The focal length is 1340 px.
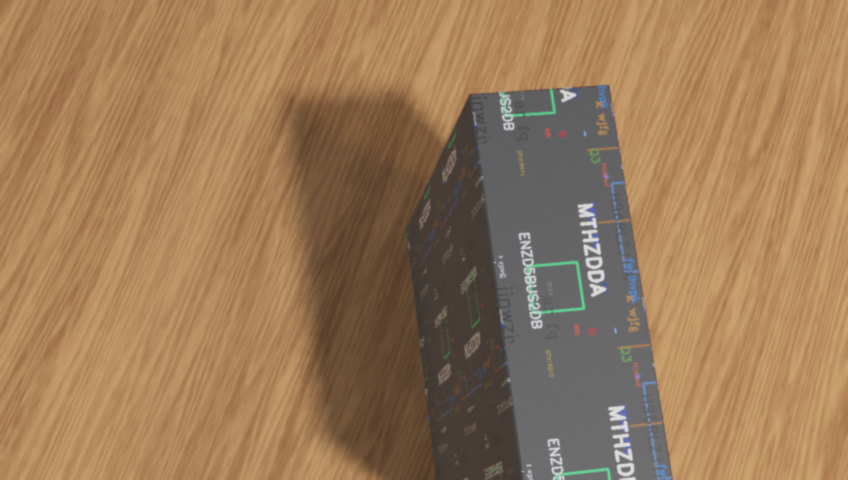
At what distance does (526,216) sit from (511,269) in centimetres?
2.3

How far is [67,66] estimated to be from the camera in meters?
0.75

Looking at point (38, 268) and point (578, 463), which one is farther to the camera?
point (38, 268)

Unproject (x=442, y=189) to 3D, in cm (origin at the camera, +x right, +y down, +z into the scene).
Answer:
(0.9, -2.4, 63.0)

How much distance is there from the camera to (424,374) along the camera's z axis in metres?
0.73

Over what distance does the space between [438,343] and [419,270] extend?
5.6cm

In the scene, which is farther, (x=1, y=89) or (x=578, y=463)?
(x=1, y=89)

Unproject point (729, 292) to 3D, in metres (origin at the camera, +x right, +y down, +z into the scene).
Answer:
(0.176, 0.030, 0.773)

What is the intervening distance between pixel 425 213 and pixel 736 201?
21.0 centimetres

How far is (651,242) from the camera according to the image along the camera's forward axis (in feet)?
2.54

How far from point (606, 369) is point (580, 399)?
0.02 meters

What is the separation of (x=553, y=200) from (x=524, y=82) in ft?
0.85

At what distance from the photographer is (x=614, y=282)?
1.761ft

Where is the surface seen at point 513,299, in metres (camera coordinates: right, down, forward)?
(0.035, 0.023, 0.530)

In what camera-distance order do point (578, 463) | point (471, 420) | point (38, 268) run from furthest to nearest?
point (38, 268)
point (471, 420)
point (578, 463)

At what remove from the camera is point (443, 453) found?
0.69m

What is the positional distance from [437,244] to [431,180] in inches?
1.24

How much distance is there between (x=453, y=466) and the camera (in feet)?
2.18

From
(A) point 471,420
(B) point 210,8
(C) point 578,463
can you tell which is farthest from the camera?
(B) point 210,8

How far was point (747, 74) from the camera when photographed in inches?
31.86

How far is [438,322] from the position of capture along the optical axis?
67.2cm

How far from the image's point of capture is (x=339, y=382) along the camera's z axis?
2.394ft

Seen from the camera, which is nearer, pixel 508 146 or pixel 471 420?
pixel 508 146
